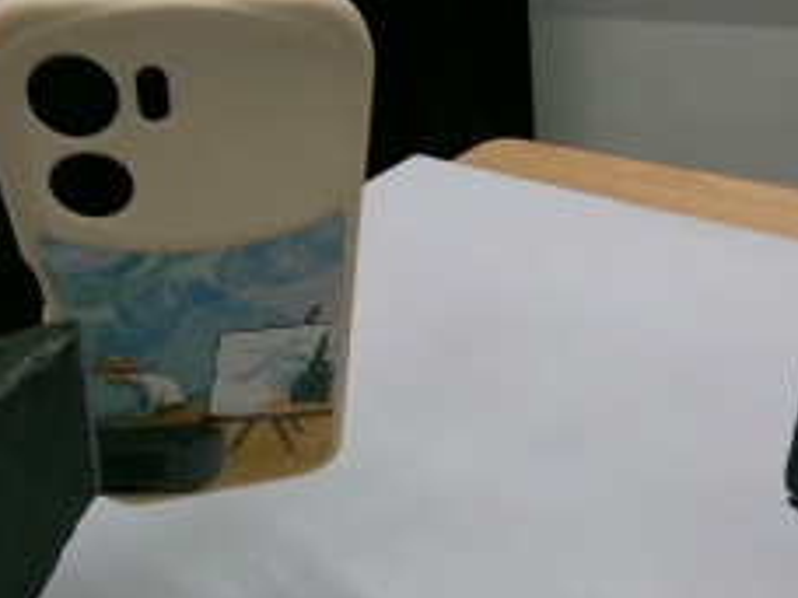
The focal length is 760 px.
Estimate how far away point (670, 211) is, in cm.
51.7
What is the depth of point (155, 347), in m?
0.20
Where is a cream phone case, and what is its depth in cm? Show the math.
Position in the image: (176, 155)
Edge pixels: (15, 232), (355, 232)
Size in pixels = 355 − 15 = 340 px
Actual size ≈ 7.9 cm
Distance from the camera = focal length × actual size / size in pixels = 760 × 7.9 / 340 = 17.7 cm
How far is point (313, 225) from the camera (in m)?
0.19
